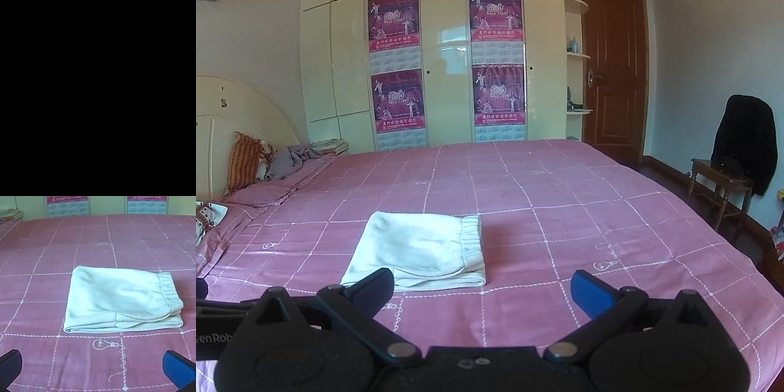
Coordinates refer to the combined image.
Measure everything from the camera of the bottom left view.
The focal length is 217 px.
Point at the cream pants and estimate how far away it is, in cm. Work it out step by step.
Location: (122, 300)
Edges: (67, 299), (183, 302)
Span in the image = sqrt((183 - 67)**2 + (302 - 299)**2) = 116 px
Physical span ~ 30.1 cm
Distance = focal length * physical span / span in the image = 217 * 30.1 / 116 = 56.3 cm
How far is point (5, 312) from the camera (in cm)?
61.3
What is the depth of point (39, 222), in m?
1.406
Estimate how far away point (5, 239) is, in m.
1.189
